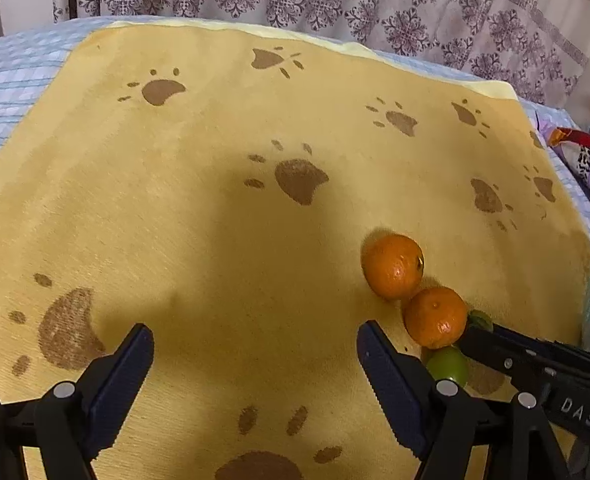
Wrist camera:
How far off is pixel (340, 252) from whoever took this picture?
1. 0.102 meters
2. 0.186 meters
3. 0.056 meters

2

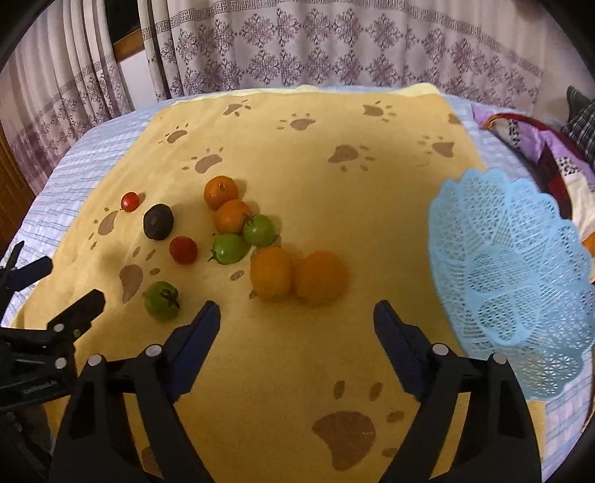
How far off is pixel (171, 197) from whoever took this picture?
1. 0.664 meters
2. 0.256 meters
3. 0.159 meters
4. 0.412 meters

2

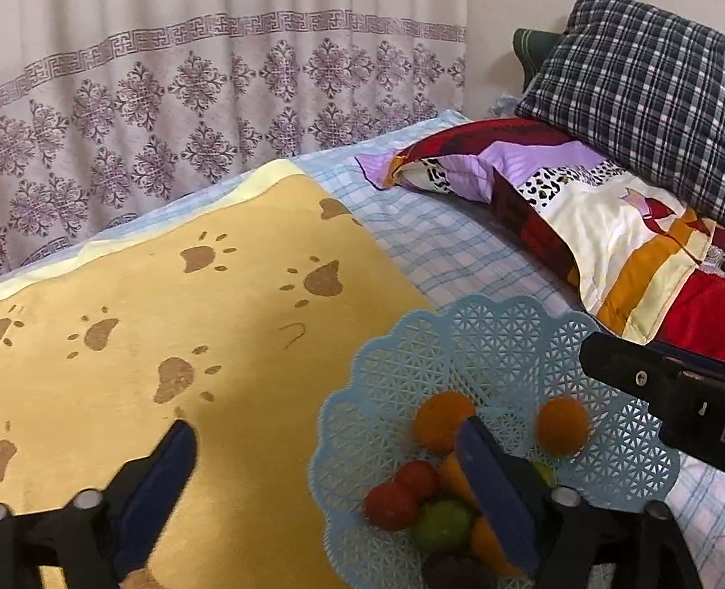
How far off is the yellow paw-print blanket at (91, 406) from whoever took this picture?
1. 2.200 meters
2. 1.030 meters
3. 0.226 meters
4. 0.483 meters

3

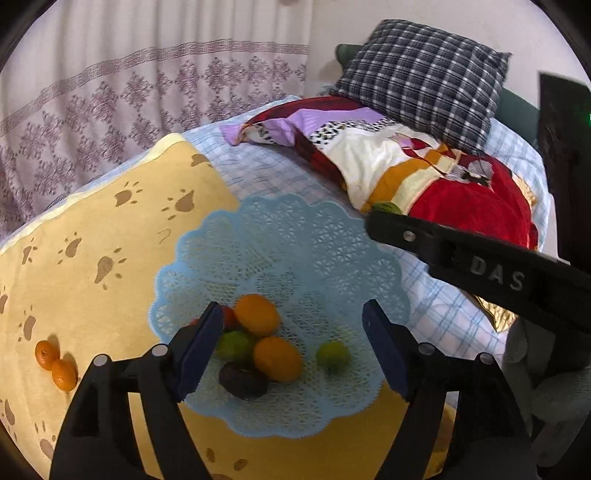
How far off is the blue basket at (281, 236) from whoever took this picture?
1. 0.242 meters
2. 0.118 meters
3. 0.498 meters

1

